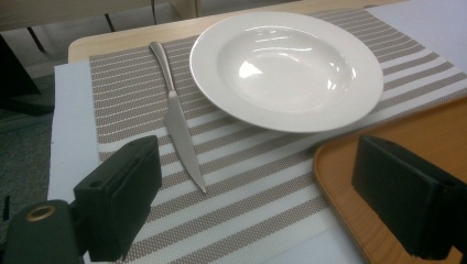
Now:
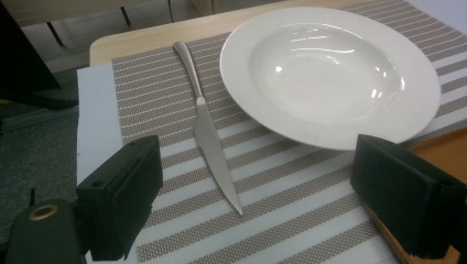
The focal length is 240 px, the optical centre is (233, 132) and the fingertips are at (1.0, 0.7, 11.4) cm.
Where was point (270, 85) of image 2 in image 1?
[237, 80]
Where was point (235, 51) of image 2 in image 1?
[204, 50]
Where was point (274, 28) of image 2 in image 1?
[241, 29]
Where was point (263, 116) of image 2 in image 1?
[231, 107]
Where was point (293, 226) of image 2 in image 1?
[252, 201]
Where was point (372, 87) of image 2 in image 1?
[327, 80]
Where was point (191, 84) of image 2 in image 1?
[164, 80]
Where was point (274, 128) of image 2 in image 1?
[242, 117]
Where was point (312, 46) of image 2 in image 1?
[275, 46]
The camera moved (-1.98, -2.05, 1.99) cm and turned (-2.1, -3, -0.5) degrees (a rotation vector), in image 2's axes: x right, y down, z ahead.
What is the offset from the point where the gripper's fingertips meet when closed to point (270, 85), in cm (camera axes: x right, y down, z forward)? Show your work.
Same point in image 1: (237, 80)
Lens distortion: small
With the camera's turn undone = (237, 80) rotated by (2.1, 3, 0.5) degrees = (250, 71)
Parallax in x = 250 - 270 = -20 px
Pixels from centre = 250 - 233 = 17 px
Depth = (focal length · move right - pixels from centre · move ahead) / parallax = (240 · (-1.98) - 17 · 1.99) / (-20) = (-475.2 - 33.83) / (-20) = -509.03 / (-20) = 25.5 cm
Right of the camera = (x - centre x) · depth / focal length = (270 - 233) · 25.5 / 240 = 3.9 cm
Down from the camera = (y - centre y) · depth / focal length = (85 - 132) · 25.5 / 240 = -5.0 cm
Offset = (right, down, depth) - fingertips = (3.9, -5.0, 25.5) - (1.0, 0.7, 11.4) = (2.9, -5.7, 14.1) cm
Would closing now pinch that exact spot? no
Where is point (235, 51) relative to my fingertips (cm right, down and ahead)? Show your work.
Same point in image 1: (204, 50)
Lens distortion: small
With the camera's turn undone = (204, 50) rotated by (2.1, 3, 0.5) degrees = (217, 40)
Parallax in x = 217 - 235 = -18 px
Pixels from centre = 217 - 233 = -16 px
Depth = (focal length · move right - pixels from centre · move ahead) / parallax = (240 · (-1.98) - (-16) · 1.99) / (-18) = (-475.2 - (-31.84)) / (-18) = -443.36 / (-18) = 24.6 cm
Right of the camera = (x - centre x) · depth / focal length = (235 - 233) · 24.6 / 240 = 0.2 cm
Down from the camera = (y - centre y) · depth / focal length = (51 - 132) · 24.6 / 240 = -8.3 cm
Offset = (right, down, depth) - fingertips = (0.2, -8.3, 24.6) - (1.0, 0.7, 11.4) = (-0.8, -9.0, 13.2) cm
Would closing now pinch that exact spot? no
